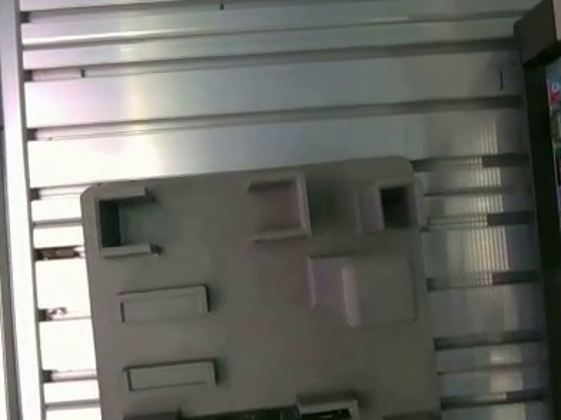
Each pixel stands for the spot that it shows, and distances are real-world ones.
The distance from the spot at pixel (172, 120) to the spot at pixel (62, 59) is 84 millimetres.
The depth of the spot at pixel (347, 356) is 366 millimetres.
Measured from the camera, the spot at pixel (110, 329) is 350 millimetres away.
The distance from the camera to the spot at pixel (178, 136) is 372 millimetres.
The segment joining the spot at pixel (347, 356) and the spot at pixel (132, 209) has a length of 168 millimetres.
